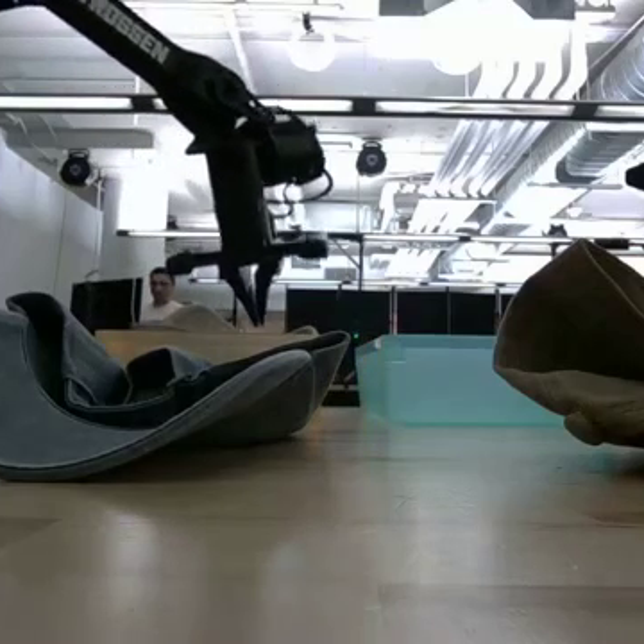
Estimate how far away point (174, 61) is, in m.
0.58
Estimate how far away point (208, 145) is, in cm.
59.2
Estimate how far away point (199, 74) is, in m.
0.58
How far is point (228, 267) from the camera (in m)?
0.66
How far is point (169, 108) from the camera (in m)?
0.62
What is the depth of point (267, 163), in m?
0.65
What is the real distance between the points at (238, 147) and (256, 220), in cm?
7.8
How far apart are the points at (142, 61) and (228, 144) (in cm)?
11.0
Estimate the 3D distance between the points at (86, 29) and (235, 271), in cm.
27.2
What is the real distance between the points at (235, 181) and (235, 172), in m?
0.009
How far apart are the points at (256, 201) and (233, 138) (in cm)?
6.8
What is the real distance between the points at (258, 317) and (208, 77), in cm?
26.4
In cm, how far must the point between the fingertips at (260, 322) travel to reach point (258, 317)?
1.4
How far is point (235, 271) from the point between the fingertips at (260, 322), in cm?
7.7
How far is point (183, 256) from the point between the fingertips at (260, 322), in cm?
12.0
